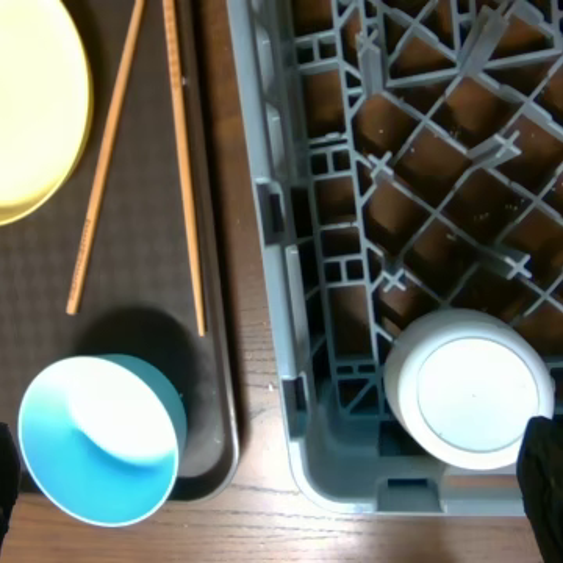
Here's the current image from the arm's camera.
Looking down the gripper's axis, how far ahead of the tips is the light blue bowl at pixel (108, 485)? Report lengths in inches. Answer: 7.7 in ahead.
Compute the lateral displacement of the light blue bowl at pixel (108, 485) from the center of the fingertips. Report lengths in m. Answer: Around 0.109 m to the left.
